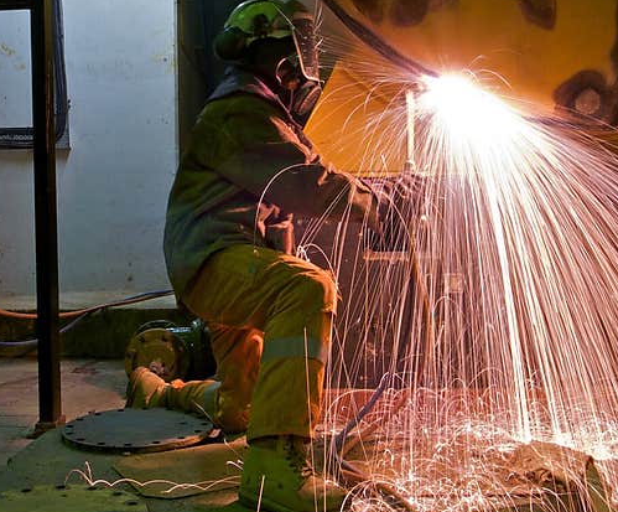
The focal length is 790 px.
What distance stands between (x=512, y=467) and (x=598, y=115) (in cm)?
135

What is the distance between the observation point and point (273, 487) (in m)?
2.39

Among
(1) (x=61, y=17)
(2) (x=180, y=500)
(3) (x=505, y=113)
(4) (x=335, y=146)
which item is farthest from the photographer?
(1) (x=61, y=17)

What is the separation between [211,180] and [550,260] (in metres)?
1.80

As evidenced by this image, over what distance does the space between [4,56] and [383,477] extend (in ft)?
18.5

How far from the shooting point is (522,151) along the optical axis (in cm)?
361

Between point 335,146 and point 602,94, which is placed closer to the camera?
point 602,94

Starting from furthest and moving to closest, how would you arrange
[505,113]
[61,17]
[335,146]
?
1. [61,17]
2. [335,146]
3. [505,113]

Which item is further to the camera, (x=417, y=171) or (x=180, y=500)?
(x=417, y=171)

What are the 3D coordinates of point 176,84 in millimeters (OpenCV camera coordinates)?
(-1173, -1512, 6933)

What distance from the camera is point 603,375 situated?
375 cm

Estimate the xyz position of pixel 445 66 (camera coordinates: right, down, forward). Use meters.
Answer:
(0.49, -0.69, 2.85)

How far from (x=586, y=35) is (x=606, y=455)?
59.8 inches

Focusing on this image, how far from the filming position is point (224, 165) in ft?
8.97

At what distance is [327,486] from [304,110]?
140 cm

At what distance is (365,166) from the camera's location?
3938 mm

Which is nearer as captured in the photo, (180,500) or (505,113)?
(180,500)

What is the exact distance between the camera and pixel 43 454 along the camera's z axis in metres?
3.03

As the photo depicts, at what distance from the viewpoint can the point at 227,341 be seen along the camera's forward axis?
310 centimetres

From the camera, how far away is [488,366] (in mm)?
3844

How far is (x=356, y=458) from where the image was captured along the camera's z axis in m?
2.89

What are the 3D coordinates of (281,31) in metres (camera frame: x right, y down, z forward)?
(-0.10, -0.80, 2.81)

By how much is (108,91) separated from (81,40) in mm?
506
